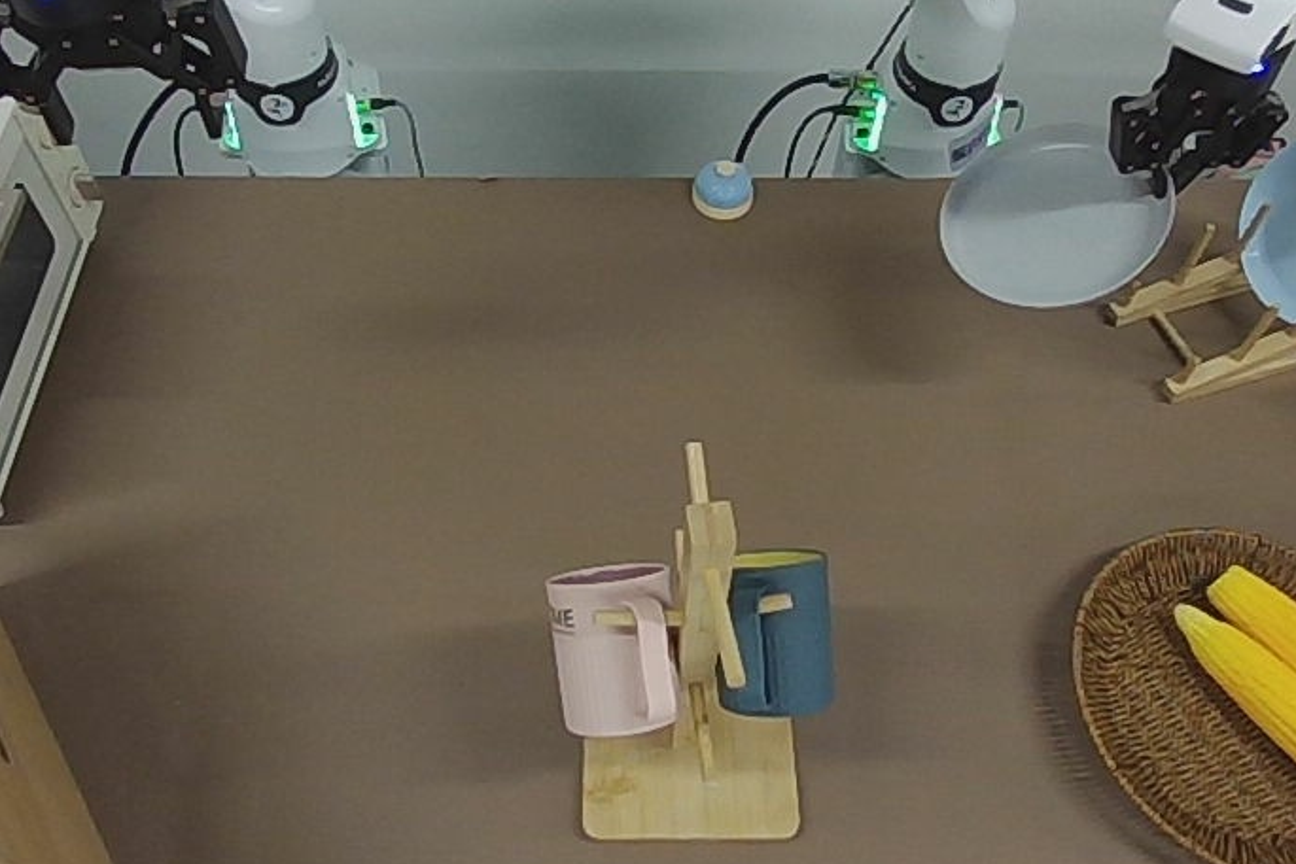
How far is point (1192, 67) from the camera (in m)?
0.836
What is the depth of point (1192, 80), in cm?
84.1
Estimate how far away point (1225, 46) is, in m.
0.758
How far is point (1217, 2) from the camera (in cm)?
77.0
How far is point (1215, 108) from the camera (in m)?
0.875
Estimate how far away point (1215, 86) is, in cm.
83.2
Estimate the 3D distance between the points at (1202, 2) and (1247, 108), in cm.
14.4
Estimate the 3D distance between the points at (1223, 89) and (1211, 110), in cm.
4.6
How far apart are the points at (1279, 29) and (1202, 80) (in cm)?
7.8
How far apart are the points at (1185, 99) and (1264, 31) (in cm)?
11.1
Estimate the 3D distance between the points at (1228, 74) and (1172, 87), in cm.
4.4
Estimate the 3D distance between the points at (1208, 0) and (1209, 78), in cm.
7.5
